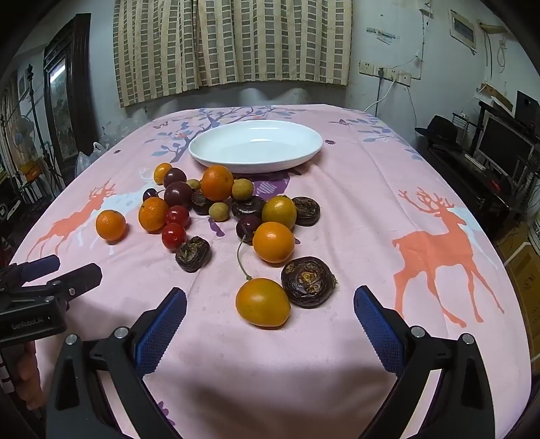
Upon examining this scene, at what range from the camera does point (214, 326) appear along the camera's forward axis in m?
0.152

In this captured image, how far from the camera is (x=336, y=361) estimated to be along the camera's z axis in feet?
0.419

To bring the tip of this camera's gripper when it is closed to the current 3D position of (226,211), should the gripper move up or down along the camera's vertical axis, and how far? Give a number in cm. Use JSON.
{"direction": "up", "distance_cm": 5.9}

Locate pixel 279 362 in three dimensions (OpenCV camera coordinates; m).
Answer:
(0.006, 0.097, 0.131)

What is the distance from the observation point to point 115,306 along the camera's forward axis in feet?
0.510

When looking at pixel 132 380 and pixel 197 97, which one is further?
pixel 197 97

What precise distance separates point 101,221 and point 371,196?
373mm

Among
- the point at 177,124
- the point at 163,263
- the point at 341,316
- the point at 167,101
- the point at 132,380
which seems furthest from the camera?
the point at 167,101

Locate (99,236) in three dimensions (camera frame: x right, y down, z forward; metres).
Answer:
(-0.255, 0.009, 0.230)

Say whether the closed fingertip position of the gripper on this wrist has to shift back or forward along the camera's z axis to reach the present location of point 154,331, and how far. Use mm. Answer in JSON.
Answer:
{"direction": "back", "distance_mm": 60}

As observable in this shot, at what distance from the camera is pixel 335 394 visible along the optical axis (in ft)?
0.356

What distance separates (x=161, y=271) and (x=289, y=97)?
116.7 centimetres

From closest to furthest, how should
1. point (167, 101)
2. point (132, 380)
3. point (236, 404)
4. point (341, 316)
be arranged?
point (132, 380) → point (236, 404) → point (341, 316) → point (167, 101)

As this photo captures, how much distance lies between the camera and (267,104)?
3.437 feet

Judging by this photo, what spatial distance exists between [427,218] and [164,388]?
0.354 m

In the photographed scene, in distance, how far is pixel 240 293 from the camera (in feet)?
0.490

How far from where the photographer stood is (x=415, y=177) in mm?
308

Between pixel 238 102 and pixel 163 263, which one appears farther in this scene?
pixel 238 102

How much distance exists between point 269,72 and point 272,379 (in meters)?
1.176

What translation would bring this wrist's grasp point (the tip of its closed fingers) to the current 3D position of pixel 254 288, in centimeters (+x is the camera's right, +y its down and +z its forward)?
(-1.3, 0.6, 1.6)

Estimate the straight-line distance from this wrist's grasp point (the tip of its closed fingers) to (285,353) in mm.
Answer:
57

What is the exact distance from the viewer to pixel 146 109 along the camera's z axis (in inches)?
41.57

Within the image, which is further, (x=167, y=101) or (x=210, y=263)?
(x=167, y=101)

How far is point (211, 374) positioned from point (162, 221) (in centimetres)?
18.1

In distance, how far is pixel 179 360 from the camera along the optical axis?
128 mm

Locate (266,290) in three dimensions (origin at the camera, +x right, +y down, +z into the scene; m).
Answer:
(-0.003, 0.043, 0.144)

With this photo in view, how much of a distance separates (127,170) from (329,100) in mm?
1096
